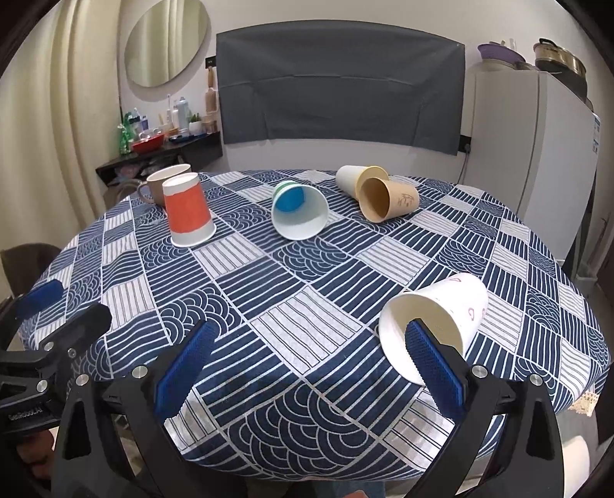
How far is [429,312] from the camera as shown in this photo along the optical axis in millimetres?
136

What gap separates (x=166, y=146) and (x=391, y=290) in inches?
41.75

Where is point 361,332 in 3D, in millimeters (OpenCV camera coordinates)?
(48, 73, 196)

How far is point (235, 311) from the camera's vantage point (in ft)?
0.711

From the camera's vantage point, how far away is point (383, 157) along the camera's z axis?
102.1 centimetres

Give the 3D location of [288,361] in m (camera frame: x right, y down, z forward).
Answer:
(-0.015, 0.089, 0.174)

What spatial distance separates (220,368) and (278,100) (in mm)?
1083

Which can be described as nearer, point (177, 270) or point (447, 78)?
point (177, 270)

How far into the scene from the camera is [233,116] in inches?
38.64

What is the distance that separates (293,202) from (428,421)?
31.0 cm

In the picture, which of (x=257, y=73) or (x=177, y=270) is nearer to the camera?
(x=177, y=270)

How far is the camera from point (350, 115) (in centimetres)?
93.1

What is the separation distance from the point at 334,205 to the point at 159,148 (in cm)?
92.3

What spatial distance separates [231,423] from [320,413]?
63mm

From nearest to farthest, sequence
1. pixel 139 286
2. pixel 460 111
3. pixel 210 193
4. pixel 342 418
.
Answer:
pixel 342 418 → pixel 139 286 → pixel 210 193 → pixel 460 111

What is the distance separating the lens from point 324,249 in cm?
30.0

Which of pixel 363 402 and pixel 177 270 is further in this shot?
pixel 177 270

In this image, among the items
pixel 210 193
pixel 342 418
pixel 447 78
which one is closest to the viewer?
pixel 342 418

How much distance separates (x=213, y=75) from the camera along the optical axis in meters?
0.859

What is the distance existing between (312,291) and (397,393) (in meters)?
0.130

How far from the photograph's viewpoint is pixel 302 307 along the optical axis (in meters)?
0.221

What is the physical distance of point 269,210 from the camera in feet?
1.298

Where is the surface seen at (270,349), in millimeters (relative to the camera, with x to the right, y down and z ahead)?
(-30, 83, 183)
